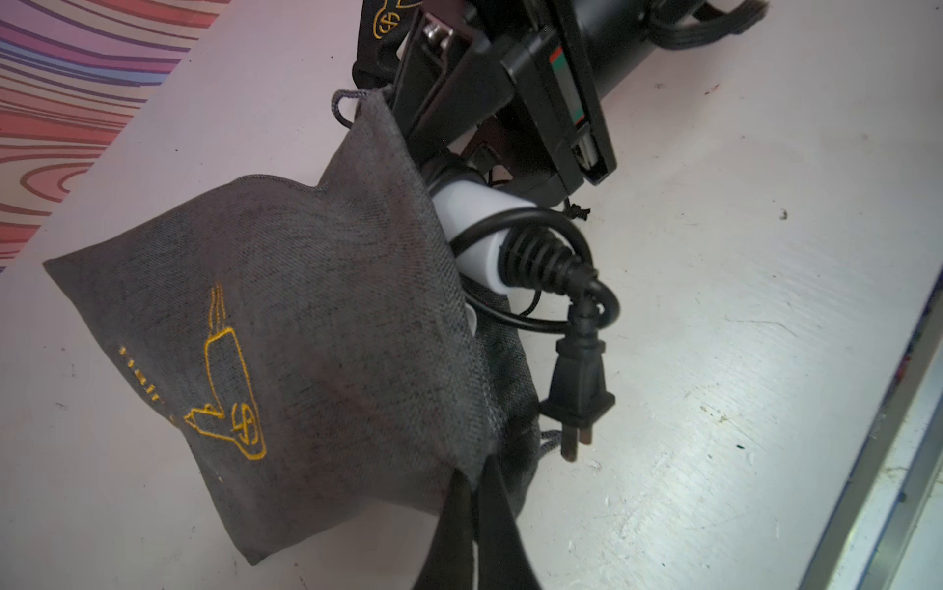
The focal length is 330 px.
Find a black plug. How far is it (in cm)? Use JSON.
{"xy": [577, 400], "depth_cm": 10.5}
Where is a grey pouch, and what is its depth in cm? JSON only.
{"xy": [273, 310], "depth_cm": 14.0}
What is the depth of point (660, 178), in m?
0.231
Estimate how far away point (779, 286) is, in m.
0.198
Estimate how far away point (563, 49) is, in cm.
11.5
